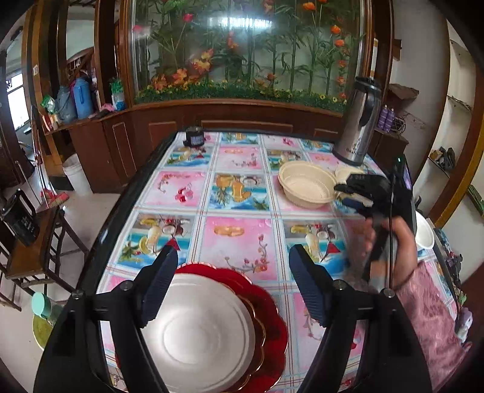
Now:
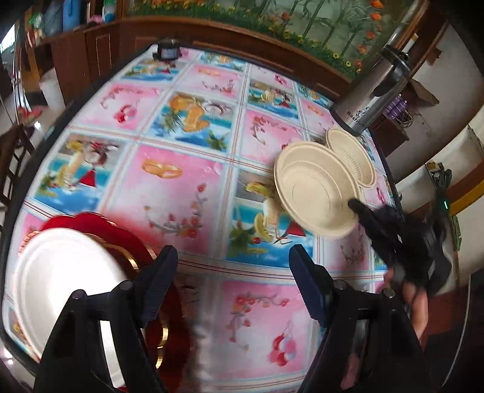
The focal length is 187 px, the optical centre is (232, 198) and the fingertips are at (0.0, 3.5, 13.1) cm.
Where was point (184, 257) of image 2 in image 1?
[262, 284]
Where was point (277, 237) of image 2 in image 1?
[322, 257]
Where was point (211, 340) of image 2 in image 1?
[295, 338]
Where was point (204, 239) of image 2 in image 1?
[273, 270]
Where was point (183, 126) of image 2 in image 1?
[233, 199]
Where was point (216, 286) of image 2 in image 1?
[288, 299]
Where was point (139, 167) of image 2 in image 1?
[212, 232]
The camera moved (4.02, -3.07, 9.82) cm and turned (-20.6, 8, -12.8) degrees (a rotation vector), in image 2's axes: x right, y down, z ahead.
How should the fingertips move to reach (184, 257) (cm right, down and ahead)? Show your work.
Same point in image 1: (262, 284)
Lens distortion: too large to triangulate
Estimated depth ≈ 19.3 cm
Right of the camera ≈ -5.3 cm
Down from the camera ≈ 6.5 cm
From the fingertips = (right, down, depth) - fingertips = (-5.3, 6.5, 19.3) - (0.0, 3.5, 13.1) = (-5.3, 3.0, 6.2) cm
Between the fingers? no
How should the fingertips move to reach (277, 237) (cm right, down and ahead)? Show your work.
Same point in image 1: (322, 257)
Lens distortion: too large to triangulate
Estimated depth ≈ 23.5 cm
Right of the camera ≈ 5.9 cm
Down from the camera ≈ 5.1 cm
From the fingertips = (right, down, depth) - fingertips = (5.9, 5.1, 23.5) - (0.0, 3.5, 13.1) = (5.9, 1.6, 10.4) cm
Between the fingers? no
